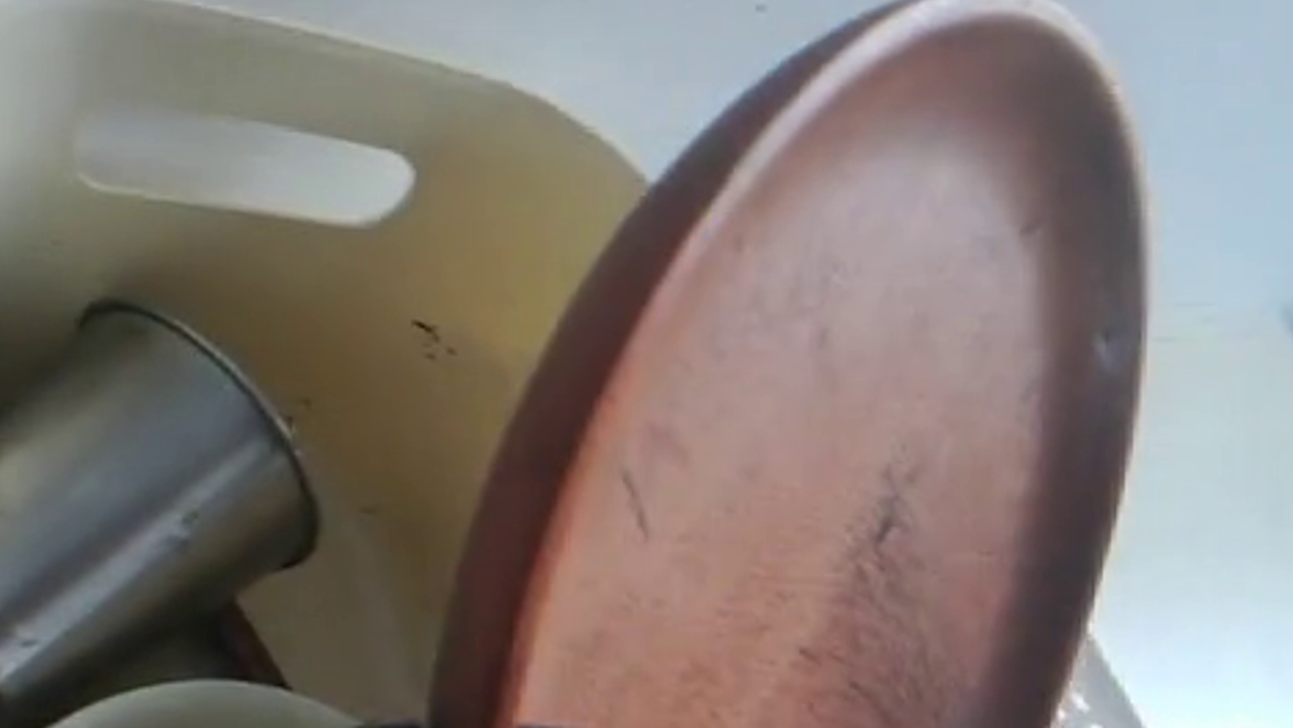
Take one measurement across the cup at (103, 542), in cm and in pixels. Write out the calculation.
Physical span: about 5.6 cm
Endpoints: (23, 404), (155, 630)
Span in pixels = sqrt((155 - 23)^2 + (630 - 404)^2) = 262 px
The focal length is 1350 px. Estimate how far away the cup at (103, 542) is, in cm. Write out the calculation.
Distance from the camera = focal length * physical span / span in pixels = 1350 * 5.6 / 262 = 28.9 cm
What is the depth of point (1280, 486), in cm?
73.8
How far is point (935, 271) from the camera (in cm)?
17.0
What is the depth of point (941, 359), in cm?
17.7
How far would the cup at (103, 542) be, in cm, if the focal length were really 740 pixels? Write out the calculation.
Distance from the camera = focal length * physical span / span in pixels = 740 * 5.6 / 262 = 15.8 cm
